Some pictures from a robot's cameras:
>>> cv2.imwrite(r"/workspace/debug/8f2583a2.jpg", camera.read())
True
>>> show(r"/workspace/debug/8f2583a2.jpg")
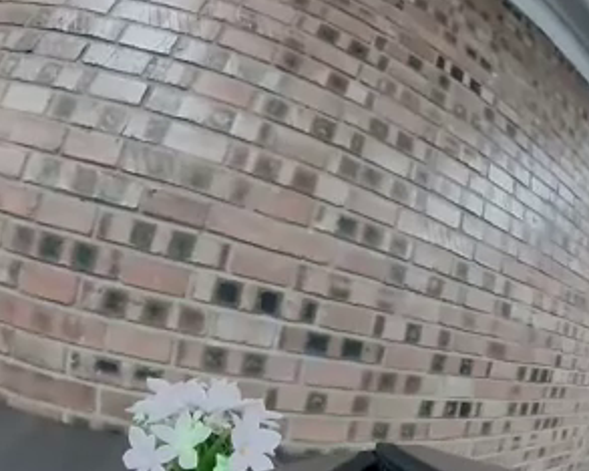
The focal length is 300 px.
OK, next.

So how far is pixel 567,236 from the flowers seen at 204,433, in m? 1.193 m.
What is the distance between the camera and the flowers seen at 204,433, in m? 0.271 m.
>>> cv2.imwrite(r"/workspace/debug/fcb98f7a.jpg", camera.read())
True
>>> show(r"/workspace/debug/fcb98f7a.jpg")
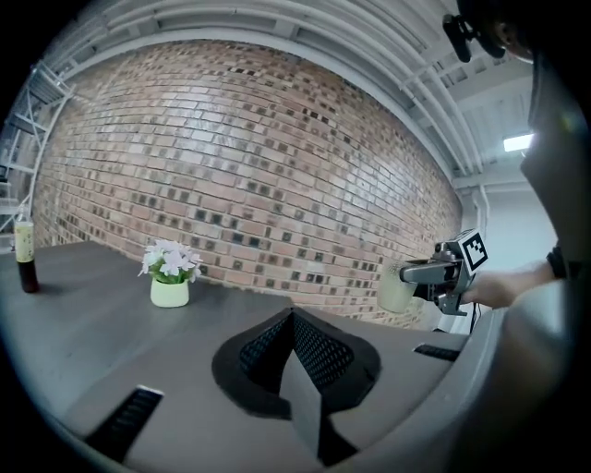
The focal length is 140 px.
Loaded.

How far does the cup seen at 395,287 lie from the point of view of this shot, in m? 0.198 m.
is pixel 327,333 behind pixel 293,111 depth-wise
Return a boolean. False
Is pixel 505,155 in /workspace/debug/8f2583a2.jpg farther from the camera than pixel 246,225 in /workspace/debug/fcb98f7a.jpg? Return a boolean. True
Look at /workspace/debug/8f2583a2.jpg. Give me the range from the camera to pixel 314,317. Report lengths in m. 0.578 m.
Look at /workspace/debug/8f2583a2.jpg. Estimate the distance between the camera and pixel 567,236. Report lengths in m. 0.799 m.
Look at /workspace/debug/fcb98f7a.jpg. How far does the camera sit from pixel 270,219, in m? 0.636 m.
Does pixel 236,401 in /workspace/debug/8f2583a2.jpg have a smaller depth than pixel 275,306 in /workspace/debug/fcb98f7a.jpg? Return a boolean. True
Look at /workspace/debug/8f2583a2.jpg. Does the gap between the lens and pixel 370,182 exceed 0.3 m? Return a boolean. True
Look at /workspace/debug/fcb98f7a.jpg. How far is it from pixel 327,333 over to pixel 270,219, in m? 0.598 m.
